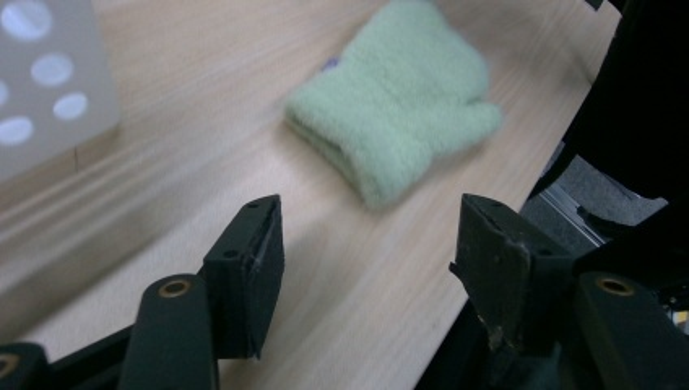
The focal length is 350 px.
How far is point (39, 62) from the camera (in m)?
0.084
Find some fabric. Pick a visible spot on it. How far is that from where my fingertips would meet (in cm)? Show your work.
Where the fingertips would meet: pixel (374, 218), depth: about 11.4 cm
Fabric: pixel (390, 109), depth: about 15.2 cm
Forward = object depth - fingertip depth = 15.2 - 11.4 = 3.8 cm
Right of the fingertips: about 1.0 cm
Down from the fingertips: about -4.4 cm
Distance = sqrt(forward^2 + right^2 + down^2) = sqrt(3.8^2 + 1.0^2 + (-4.4)^2) = 5.9 cm
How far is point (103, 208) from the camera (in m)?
0.113
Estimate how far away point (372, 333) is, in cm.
12.6
